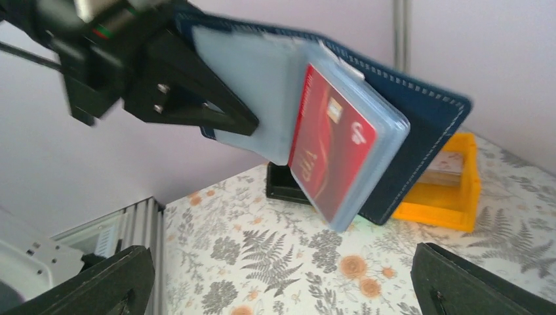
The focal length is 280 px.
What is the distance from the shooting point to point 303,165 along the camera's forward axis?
182 millimetres

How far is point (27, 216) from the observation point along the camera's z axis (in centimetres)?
65.1

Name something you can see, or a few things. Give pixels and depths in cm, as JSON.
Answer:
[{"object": "red credit card", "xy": [331, 148], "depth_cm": 14.9}, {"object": "card holder", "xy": [425, 118], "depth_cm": 12.2}]

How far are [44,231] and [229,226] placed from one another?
1.604 feet

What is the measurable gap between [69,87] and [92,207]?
2.174 ft

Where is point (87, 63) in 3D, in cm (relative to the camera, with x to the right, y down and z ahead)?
(-9.3, -4.7, 13.5)

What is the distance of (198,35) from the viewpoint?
160mm

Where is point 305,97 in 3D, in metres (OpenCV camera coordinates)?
(0.015, -0.034, 0.154)

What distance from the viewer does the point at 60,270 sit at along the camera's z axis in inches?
14.51

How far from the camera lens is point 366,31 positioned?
2.173 feet

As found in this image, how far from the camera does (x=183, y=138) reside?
0.666 m

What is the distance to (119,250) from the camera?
0.597 m

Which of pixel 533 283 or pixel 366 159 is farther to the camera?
pixel 533 283

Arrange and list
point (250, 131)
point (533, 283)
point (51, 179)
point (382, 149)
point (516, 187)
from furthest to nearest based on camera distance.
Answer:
point (51, 179) > point (516, 187) > point (533, 283) > point (250, 131) > point (382, 149)

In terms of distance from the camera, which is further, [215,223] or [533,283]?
[215,223]

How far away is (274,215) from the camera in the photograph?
576mm

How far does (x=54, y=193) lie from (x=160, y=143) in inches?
10.62

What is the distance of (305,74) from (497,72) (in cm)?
53.3
